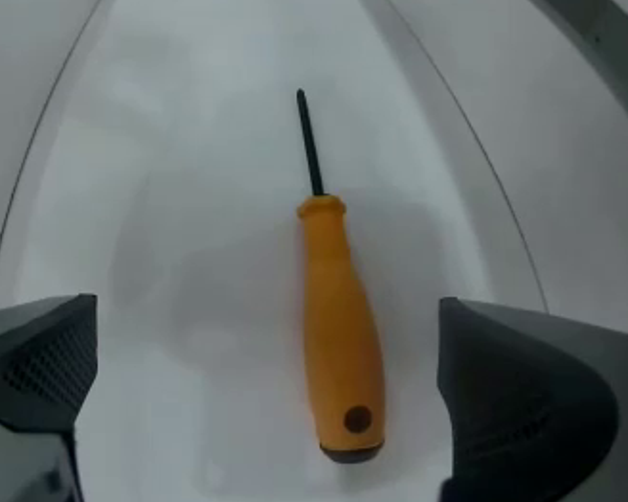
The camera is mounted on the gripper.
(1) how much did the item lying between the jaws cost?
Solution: Can't tell, a photo doesn't show what it cost.
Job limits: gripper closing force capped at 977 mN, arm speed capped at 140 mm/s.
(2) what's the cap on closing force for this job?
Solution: Closing force is capped at 977 mN.
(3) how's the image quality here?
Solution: It's a bit dim and soft, but the main object is still easy to make out.
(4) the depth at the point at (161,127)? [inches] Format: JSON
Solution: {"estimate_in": 5.4}
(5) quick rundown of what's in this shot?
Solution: A screwdriver with an orange handle and dark shaft lies on a smooth white surface, with dark gripper fingers at the left and right edges.
